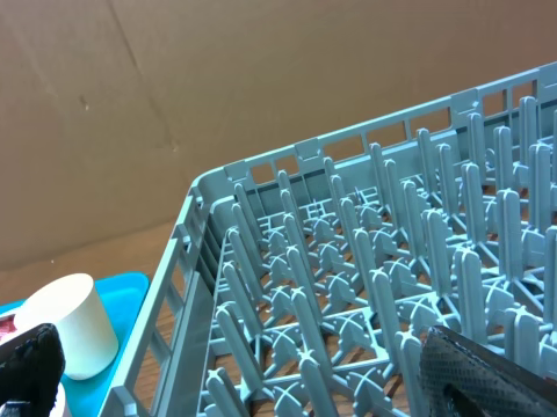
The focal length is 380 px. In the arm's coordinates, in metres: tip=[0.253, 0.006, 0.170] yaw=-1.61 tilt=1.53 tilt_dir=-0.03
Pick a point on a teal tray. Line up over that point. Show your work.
Teal tray: at (121, 289)
Spot straight below the gripper: below the image
Error right in the image ≈ -0.233 m
Error up in the image ≈ 0.327 m
Image right, in the arm's axes = (cos(yaw), sin(yaw)) = (cos(-1.61), sin(-1.61)) = (-0.039, -0.999)
Image up, in the arm's axes = (-sin(yaw), cos(yaw)) = (0.999, -0.039)
Move = error right · image right + error up · image up = -0.233 · (-0.039, -0.999) + 0.327 · (0.999, -0.039) = (0.336, 0.220) m
New position = tip + move = (0.253, 0.006) + (0.336, 0.220) = (0.589, 0.226) m
Distance to move = √(0.336² + 0.220²) = 0.402 m
Lined up already (within 0.02 m)? 0.402 ≥ 0.02, so no
